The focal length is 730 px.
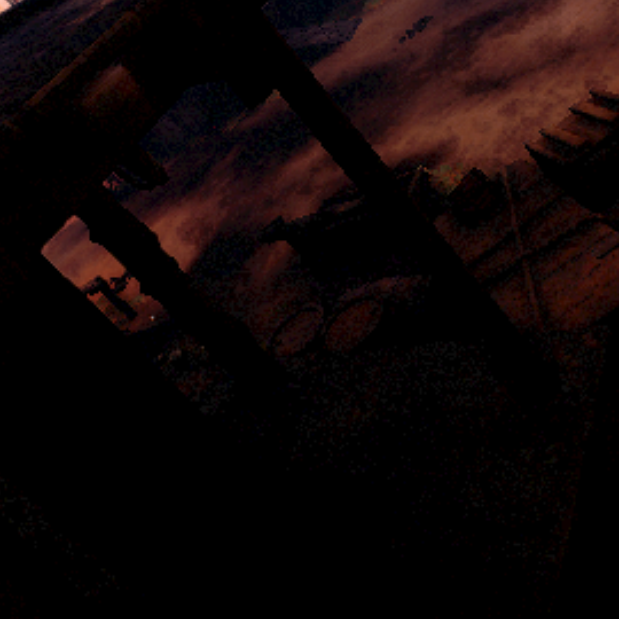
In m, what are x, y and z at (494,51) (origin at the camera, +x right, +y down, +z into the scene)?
(2.57, -3.62, 9.95)

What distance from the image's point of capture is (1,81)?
1.92 metres

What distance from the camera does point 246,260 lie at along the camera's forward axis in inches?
412

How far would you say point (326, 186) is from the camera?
10.4m

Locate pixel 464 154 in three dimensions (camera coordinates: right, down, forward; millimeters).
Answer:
(1773, -1831, 8471)

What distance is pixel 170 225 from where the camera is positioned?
1402 cm

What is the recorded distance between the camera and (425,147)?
922cm

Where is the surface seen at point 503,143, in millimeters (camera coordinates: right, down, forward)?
(2118, -1872, 8083)

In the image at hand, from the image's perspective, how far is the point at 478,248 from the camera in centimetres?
547

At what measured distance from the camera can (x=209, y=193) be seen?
45.6 feet

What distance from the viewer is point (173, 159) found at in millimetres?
18077

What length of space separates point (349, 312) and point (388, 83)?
23.5 feet

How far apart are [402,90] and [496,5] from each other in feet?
6.69

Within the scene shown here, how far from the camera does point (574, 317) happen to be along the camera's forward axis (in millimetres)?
4427
